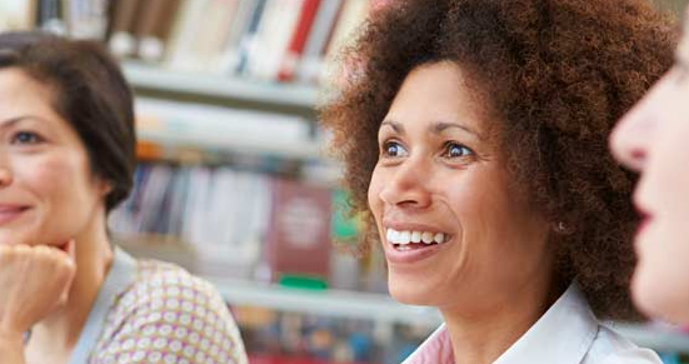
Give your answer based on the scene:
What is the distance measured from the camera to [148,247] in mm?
2639

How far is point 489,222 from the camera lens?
4.13ft

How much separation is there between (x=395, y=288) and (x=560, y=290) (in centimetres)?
21

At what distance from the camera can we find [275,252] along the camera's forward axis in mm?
2610

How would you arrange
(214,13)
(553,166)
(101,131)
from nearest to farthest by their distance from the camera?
(553,166) → (101,131) → (214,13)

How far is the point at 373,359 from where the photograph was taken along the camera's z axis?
2.91 metres

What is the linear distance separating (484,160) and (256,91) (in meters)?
1.36

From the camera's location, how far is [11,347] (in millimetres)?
1625

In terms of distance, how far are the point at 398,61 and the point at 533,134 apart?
26cm

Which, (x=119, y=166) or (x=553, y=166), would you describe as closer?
(x=553, y=166)

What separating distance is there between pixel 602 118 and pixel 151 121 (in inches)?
60.7

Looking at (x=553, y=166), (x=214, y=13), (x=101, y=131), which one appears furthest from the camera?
(x=214, y=13)

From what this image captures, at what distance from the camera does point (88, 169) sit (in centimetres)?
186

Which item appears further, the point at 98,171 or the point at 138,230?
the point at 138,230

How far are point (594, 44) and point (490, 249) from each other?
0.86 feet

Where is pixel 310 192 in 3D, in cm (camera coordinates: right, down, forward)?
(-8, 2, 263)

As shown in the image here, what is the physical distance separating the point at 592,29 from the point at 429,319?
52.0 inches

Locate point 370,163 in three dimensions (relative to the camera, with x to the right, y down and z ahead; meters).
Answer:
(0.04, -0.03, 1.54)

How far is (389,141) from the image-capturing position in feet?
4.44

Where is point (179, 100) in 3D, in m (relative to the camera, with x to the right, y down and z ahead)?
(-0.42, -0.21, 2.76)

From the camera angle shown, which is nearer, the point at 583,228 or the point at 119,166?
the point at 583,228

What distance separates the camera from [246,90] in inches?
101

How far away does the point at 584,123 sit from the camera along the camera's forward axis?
1.25 meters
